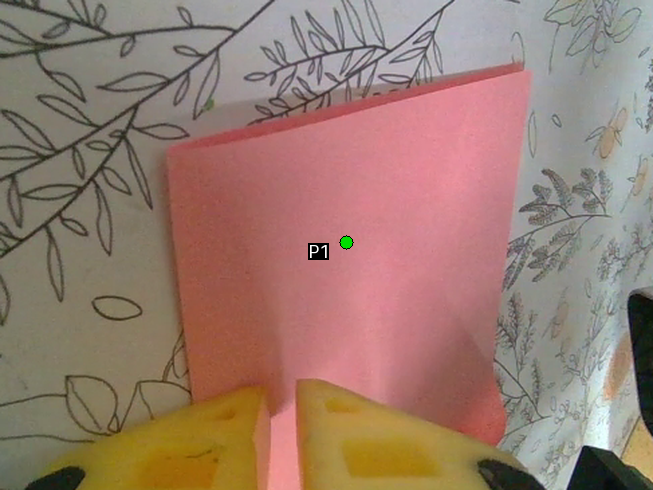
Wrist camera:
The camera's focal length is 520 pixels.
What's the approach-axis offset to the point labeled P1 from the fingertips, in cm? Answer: 1.5 centimeters
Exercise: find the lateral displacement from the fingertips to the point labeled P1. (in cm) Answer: right 1.2 centimeters
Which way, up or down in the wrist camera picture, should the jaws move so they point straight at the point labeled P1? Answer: up
